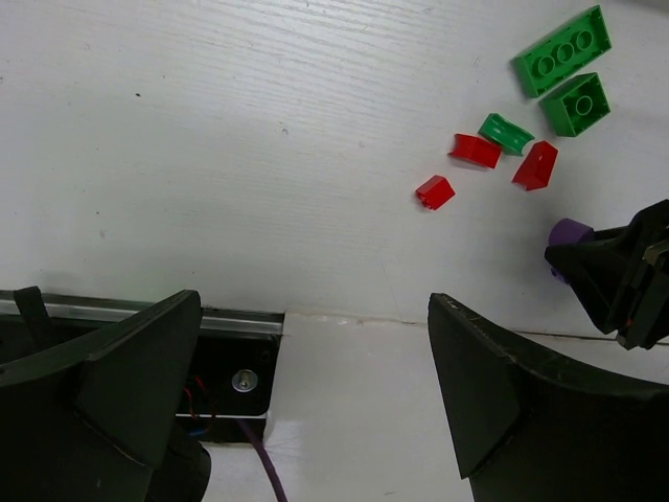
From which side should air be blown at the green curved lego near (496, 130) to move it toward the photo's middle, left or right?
Right.
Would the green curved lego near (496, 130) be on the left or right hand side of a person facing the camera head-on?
Left.
